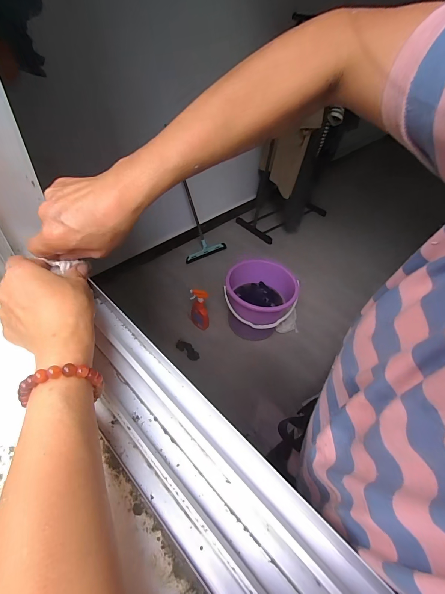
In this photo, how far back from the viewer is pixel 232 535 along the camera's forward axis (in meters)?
0.20

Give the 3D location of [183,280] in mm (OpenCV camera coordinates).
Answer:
(-237, -97, 1740)

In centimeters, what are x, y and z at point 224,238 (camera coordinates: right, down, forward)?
(0.7, -40.1, 206.6)

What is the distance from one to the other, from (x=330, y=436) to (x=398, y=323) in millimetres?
101

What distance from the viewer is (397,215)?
2294 mm

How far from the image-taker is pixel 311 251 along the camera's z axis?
213.7cm

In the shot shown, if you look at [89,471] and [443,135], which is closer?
[89,471]

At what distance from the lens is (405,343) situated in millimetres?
207

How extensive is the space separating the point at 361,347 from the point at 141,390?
0.18 metres

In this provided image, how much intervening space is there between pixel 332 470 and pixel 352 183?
2.55 metres

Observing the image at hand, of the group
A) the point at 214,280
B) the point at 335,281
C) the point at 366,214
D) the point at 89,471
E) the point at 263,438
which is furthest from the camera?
the point at 366,214

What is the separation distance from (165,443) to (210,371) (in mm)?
1197

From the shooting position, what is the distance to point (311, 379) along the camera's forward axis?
1520 millimetres

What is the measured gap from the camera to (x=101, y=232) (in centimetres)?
24.7

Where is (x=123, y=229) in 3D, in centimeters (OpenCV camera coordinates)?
(-8.6, -5.8, 25.4)

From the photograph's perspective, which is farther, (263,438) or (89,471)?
(263,438)

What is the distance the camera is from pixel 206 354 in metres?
1.46

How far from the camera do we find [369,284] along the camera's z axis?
6.629 ft

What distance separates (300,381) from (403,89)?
142.9 centimetres

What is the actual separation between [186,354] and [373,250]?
1539 mm

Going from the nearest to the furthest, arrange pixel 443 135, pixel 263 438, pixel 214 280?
pixel 443 135
pixel 263 438
pixel 214 280

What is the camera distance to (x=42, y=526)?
0.12 meters

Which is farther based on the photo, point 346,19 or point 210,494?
point 346,19
